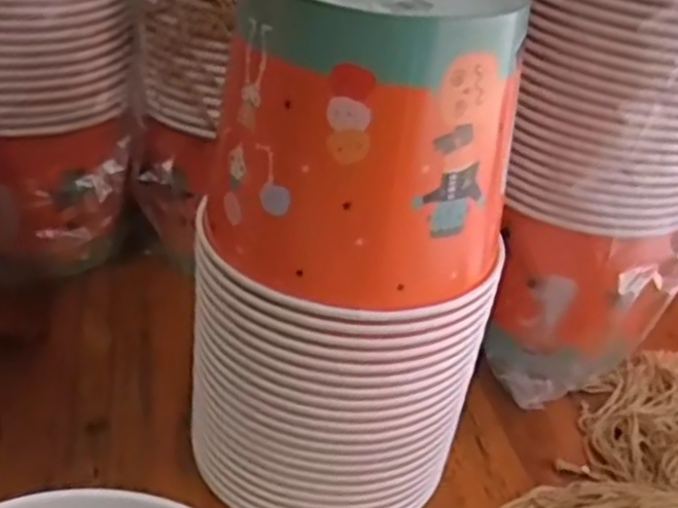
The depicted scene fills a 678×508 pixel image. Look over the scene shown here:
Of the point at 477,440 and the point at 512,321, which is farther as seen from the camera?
the point at 512,321

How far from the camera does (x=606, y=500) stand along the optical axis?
476 millimetres

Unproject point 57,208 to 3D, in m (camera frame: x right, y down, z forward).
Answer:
(-0.210, -0.034, 0.601)

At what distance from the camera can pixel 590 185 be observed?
522 millimetres

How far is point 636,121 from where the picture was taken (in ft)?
1.621

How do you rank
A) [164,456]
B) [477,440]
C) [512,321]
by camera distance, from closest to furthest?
1. [164,456]
2. [477,440]
3. [512,321]

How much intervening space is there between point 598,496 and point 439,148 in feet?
0.844

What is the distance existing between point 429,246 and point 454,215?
18 millimetres

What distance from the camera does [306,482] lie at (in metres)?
0.440

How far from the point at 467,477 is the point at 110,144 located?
34.8 cm

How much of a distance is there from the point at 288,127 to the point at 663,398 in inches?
15.15

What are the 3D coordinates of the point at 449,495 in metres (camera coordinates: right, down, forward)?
(0.069, 0.152, 0.500)

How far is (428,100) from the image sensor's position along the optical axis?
0.339 metres

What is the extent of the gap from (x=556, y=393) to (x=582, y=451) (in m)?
0.053

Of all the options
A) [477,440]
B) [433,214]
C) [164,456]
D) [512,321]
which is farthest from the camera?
[512,321]

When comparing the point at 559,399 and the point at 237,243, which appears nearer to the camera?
the point at 237,243

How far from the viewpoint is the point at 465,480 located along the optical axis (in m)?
0.513

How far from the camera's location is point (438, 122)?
345mm

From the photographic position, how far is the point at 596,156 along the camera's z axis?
20.20 inches

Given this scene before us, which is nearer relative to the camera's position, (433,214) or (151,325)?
(433,214)

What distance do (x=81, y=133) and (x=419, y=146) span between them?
326 mm

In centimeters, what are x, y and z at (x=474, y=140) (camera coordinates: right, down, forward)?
(6.0, -5.0, 36.0)

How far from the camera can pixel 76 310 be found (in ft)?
2.027
